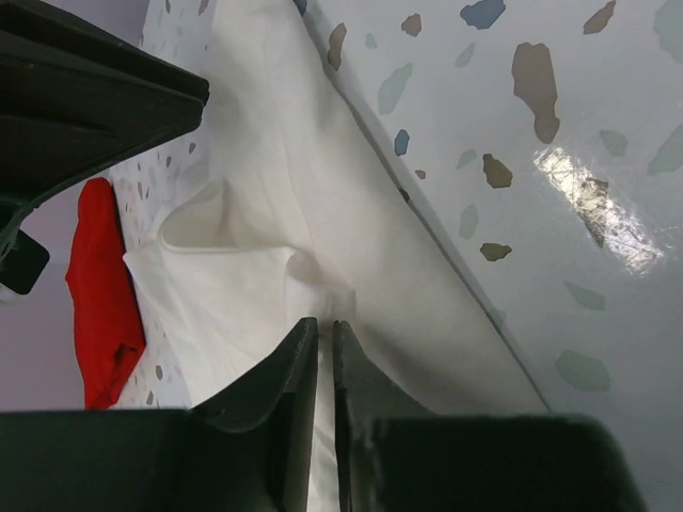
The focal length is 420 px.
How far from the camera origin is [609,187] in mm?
107

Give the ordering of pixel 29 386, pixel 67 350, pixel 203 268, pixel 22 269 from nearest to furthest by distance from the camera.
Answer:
pixel 203 268 → pixel 22 269 → pixel 29 386 → pixel 67 350

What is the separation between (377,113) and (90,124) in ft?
0.378

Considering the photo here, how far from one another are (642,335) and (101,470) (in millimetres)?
118

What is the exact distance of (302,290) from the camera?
157 millimetres

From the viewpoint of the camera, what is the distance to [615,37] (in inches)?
4.15

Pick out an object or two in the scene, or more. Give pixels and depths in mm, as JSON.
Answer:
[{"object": "cream-white t-shirt", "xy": [278, 181], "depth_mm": 190}, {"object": "speckled table", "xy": [502, 256], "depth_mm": 131}, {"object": "red t-shirt", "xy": [101, 288], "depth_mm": 413}]

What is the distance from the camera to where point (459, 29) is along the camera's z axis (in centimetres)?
13.8

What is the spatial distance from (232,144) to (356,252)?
0.355 ft

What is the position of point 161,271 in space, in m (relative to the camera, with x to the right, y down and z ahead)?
(-0.140, 0.009, 0.311)

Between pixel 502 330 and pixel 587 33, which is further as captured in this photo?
pixel 502 330

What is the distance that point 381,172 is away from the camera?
0.153 metres

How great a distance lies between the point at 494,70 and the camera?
0.130m

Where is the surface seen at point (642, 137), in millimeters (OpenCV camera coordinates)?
(73, -30, 102)

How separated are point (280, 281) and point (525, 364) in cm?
10.6

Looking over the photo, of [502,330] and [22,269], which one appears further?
[22,269]

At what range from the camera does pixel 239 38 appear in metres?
0.190

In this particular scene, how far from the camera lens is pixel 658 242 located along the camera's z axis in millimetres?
100
